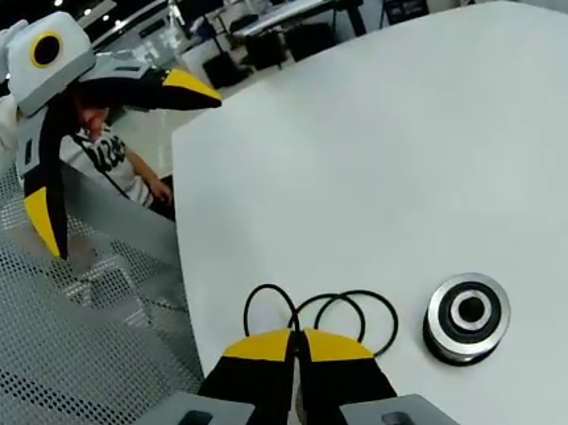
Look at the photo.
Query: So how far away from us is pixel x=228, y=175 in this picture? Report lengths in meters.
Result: That's 0.293 meters.
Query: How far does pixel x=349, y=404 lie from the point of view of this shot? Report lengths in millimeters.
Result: Its depth is about 58 millimeters.
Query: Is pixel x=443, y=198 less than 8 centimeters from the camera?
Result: No
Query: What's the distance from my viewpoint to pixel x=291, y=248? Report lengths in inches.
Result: About 7.7 inches.
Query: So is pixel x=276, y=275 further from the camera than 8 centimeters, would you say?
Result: Yes
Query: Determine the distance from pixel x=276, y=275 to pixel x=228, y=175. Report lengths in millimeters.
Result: Looks like 146 millimeters.
